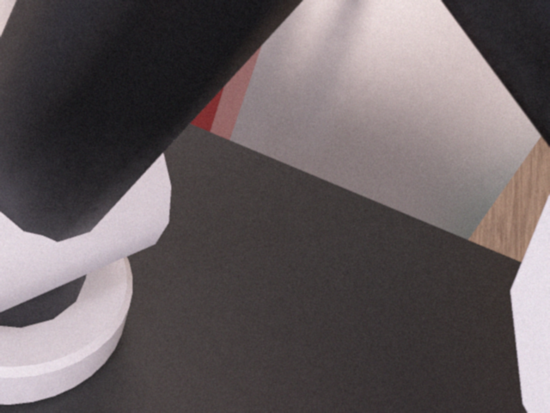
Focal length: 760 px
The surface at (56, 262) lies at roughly 36.6 centimetres from the camera.
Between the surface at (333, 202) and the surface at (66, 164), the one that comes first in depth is the surface at (66, 164).
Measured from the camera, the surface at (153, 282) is 50.9 centimetres away.
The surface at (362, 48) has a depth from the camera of 221.8 centimetres.
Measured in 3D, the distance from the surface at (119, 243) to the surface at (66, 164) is 10.6 centimetres.
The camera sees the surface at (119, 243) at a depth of 39.3 centimetres.
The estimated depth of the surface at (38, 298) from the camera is 40.4 centimetres.
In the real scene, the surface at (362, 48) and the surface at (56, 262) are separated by 194.8 centimetres, point to point.
